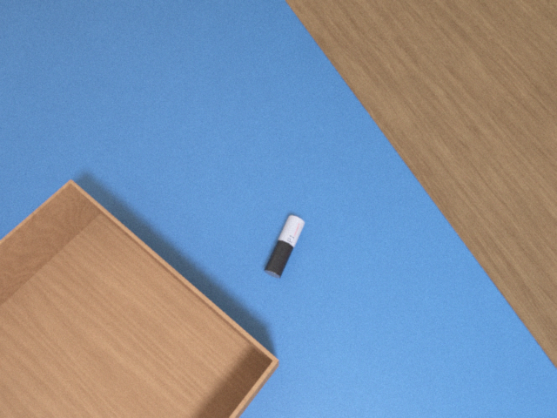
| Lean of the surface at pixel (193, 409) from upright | 90 degrees |
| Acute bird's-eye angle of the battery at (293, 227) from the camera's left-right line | 66 degrees |
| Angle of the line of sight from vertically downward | 24 degrees |
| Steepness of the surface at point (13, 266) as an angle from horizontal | 90 degrees |
